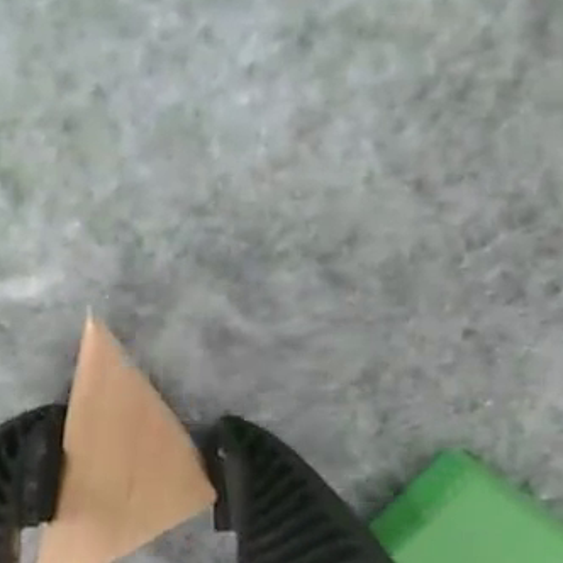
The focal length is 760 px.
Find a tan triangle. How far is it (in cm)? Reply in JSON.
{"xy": [112, 490], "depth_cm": 11.5}
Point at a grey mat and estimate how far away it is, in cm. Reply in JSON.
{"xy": [129, 109], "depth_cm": 10.4}
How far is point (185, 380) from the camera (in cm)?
11.8
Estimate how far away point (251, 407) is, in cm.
12.0
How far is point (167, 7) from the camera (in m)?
0.10
